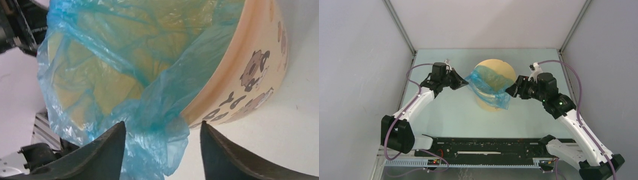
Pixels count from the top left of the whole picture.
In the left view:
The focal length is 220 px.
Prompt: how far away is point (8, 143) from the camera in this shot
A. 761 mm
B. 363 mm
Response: A

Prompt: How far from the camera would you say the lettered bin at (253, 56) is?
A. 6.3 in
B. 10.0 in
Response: A

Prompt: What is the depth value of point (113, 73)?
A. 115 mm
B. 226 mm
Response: B

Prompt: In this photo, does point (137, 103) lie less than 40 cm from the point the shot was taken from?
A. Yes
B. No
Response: A

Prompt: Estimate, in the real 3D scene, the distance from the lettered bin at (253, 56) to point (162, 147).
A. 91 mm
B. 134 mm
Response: A

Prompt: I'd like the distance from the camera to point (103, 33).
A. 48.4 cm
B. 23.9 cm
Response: B

